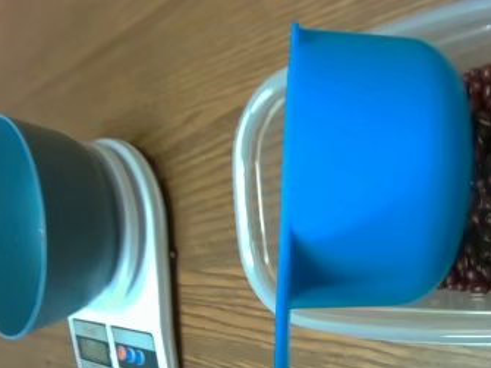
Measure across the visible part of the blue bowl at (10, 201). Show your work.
True size ≈ 13.8 cm
Opposite edges: (41, 128), (41, 326)
Size in the image = 326 - 128 = 198 px
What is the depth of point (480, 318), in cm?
16.5
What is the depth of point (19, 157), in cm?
39.8
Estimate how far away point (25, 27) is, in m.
0.551
